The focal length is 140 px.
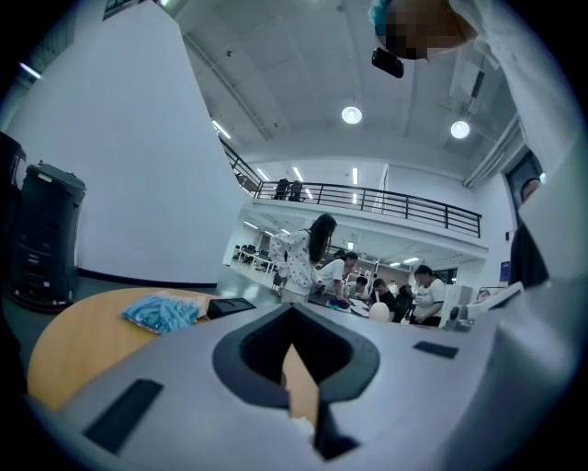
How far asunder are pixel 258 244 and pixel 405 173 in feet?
18.554

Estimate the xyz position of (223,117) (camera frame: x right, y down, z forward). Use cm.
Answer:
(-246.8, -415.2, 366.1)

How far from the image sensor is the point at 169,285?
1.577 m

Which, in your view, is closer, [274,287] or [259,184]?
[274,287]

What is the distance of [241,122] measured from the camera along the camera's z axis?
152.99 inches

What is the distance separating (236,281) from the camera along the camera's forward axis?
316.1 cm

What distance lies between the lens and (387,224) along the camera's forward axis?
2.954m

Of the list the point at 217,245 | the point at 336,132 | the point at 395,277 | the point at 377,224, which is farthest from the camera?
the point at 395,277

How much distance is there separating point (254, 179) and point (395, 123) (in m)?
4.509

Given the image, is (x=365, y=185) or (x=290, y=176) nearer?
(x=365, y=185)

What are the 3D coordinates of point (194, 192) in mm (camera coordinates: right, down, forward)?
(-1411, -608, 1666)

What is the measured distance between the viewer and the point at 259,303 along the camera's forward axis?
94.64 inches

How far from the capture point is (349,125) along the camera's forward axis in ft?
10.808

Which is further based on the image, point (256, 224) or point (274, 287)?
point (256, 224)

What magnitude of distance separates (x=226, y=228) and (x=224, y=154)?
128.8 centimetres

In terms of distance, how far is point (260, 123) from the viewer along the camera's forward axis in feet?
12.754

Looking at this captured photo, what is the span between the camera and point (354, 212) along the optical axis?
124.65 inches

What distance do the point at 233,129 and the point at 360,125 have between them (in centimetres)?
434.8

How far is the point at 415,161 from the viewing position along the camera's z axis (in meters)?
2.858

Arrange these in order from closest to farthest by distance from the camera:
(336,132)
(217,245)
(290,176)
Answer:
1. (217,245)
2. (336,132)
3. (290,176)

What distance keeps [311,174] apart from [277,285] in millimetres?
4474

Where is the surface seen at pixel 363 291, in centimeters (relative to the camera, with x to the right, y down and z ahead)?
(123.5, 99.3, 223.0)

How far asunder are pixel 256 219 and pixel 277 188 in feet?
4.351
